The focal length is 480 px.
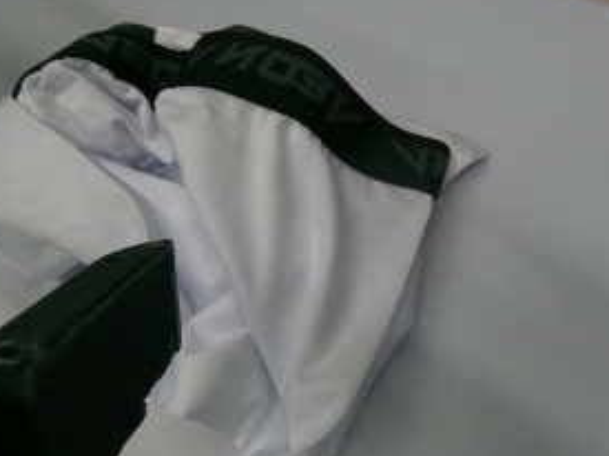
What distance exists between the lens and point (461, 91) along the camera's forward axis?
9.96 inches

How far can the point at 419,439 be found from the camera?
168mm

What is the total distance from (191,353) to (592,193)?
178 millimetres

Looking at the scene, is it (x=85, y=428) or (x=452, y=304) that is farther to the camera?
(x=452, y=304)

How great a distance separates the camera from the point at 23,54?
0.384 metres

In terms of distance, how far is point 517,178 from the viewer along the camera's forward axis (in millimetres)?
215

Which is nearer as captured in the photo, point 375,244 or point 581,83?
point 375,244

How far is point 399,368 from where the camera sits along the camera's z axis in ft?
0.601

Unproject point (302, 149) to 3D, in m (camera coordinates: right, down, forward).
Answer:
(0.000, -0.030, 0.185)

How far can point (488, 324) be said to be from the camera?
183 mm

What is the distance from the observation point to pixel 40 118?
0.210 m

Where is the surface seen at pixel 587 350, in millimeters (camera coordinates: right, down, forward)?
(105, 46, 167)

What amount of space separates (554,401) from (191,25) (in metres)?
0.328

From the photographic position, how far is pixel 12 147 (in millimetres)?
204

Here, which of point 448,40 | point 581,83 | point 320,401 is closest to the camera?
point 320,401

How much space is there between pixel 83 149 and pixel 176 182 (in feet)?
0.134

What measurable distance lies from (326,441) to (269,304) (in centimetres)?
4.8

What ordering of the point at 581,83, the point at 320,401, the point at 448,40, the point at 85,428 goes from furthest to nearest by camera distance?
1. the point at 448,40
2. the point at 581,83
3. the point at 320,401
4. the point at 85,428

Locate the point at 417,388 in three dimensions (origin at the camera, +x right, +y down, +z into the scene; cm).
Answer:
(4.2, 6.0, 17.8)

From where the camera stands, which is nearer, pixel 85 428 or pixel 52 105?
pixel 85 428

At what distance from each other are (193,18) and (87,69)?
165 mm

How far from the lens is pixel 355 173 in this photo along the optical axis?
0.198 metres
